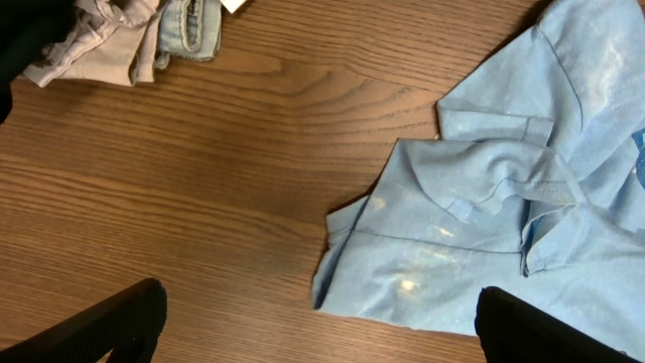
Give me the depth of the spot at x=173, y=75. About 25.9 centimeters from the camera.
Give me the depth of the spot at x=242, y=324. About 29.1 centimeters from the camera.
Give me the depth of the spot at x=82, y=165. About 27.2 centimeters from the camera.
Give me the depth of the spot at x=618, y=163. About 26.0 centimeters from the camera.
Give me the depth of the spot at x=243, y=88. About 25.9 centimeters from the camera.
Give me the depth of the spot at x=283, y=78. About 25.7 centimeters from the camera.
